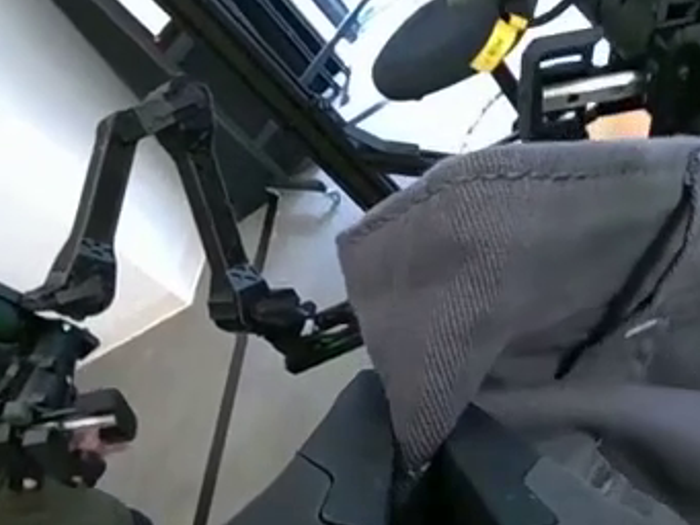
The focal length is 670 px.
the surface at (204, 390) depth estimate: 248.3 cm
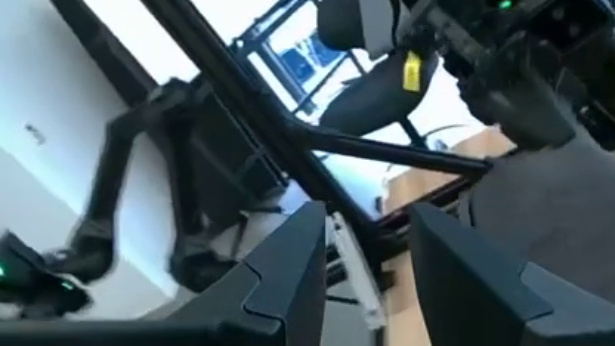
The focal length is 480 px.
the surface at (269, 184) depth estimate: 290.5 cm
